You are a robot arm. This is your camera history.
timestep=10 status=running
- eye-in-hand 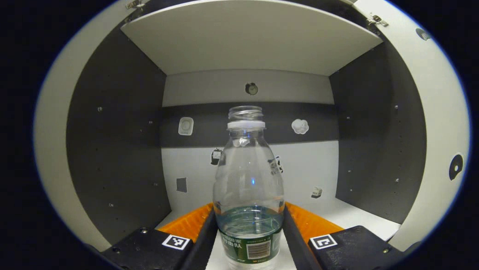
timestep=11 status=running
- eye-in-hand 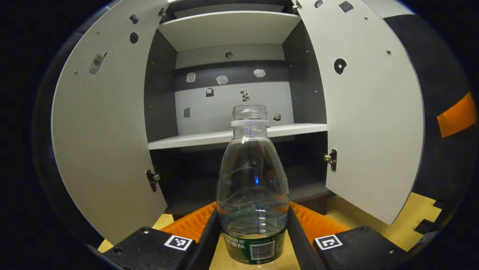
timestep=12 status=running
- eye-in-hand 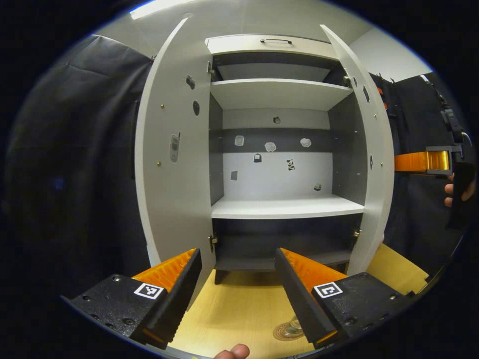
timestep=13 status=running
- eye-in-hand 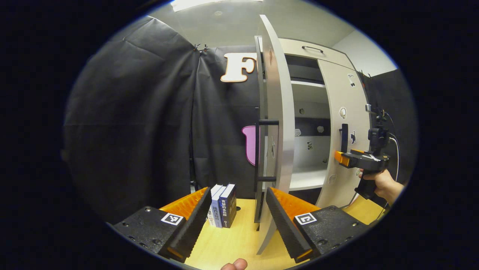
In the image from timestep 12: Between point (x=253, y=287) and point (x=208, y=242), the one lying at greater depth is point (x=253, y=287).
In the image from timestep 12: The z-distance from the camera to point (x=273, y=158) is 0.639m.
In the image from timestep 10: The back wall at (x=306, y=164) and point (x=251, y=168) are 0.287m apart.
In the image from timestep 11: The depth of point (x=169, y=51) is 0.470m.
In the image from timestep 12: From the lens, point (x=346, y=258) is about 0.364m away.
